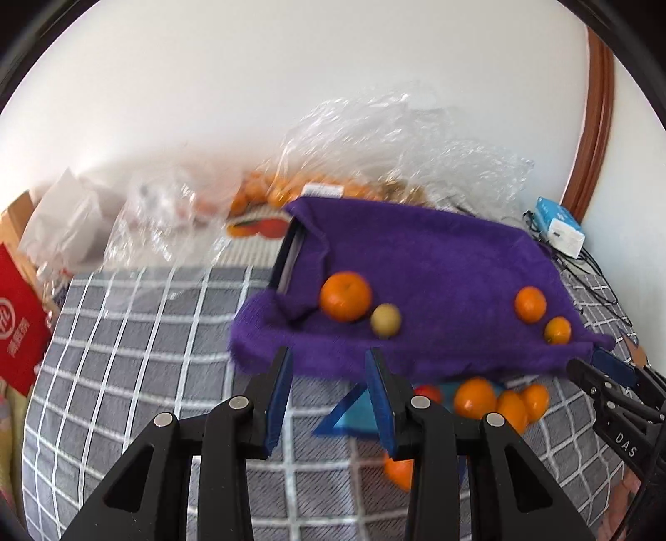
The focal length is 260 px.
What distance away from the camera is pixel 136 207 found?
0.782ft

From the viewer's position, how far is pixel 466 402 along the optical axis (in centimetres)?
14.3

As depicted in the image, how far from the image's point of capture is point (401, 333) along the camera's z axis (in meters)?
0.201

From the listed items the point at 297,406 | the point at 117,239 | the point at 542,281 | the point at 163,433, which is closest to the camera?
the point at 163,433

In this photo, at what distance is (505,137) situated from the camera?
347 millimetres

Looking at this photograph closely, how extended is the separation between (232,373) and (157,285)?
132 millimetres

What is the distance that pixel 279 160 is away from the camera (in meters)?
0.331

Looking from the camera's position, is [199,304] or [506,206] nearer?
[199,304]

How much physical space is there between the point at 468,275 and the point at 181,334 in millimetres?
295

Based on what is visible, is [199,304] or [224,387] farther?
[199,304]

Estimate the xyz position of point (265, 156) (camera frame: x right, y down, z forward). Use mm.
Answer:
(-106, -222, 378)

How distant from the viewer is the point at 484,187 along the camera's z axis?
35.0 centimetres

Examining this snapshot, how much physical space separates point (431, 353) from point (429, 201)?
0.791 ft

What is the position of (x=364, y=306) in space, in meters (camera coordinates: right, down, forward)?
(0.027, 0.013, 0.197)

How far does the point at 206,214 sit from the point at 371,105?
0.812 feet

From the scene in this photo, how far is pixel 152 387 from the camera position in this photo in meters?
0.153

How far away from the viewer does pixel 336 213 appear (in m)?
0.294
